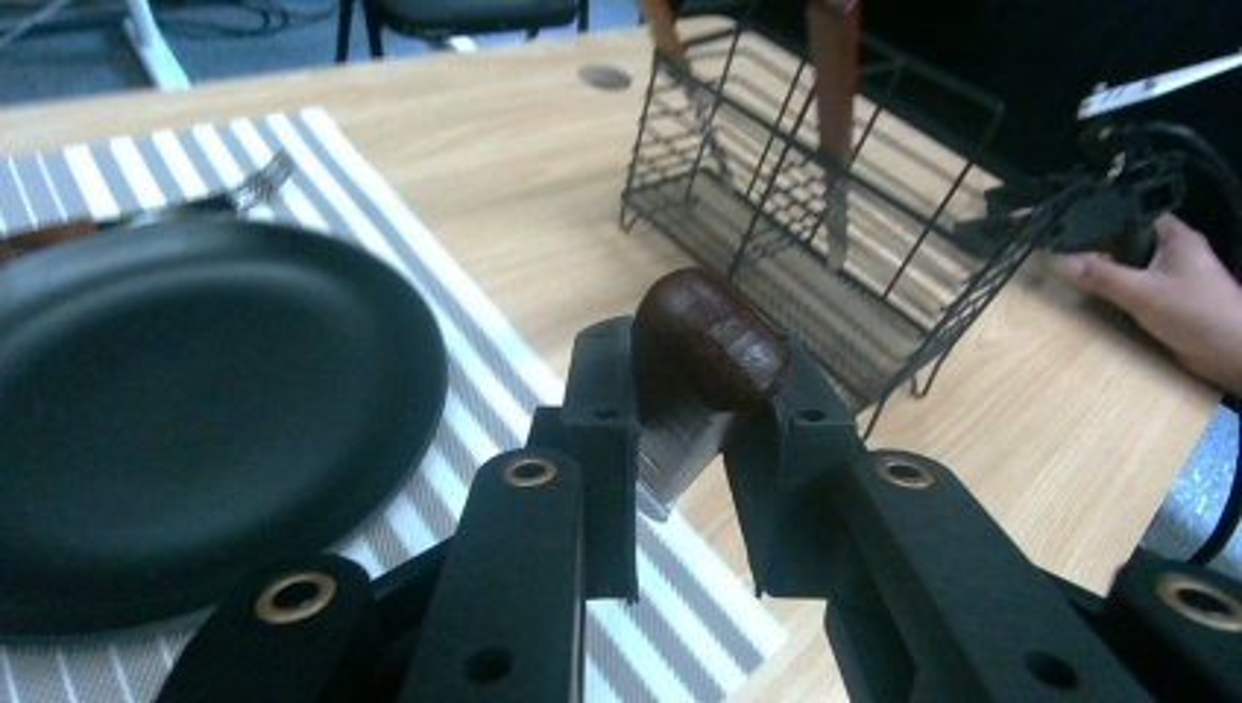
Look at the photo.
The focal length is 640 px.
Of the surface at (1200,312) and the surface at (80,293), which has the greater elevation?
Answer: The surface at (1200,312).
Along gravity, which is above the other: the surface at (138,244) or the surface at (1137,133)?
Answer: The surface at (1137,133).
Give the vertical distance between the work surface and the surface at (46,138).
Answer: 0.0in.
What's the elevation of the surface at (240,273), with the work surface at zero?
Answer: 0.6in.
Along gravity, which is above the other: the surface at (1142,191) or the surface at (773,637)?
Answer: The surface at (1142,191).
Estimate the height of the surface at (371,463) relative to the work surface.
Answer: 0.6in.
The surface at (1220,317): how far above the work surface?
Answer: 1.7in.
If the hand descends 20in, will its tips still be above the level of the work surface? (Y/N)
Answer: N.
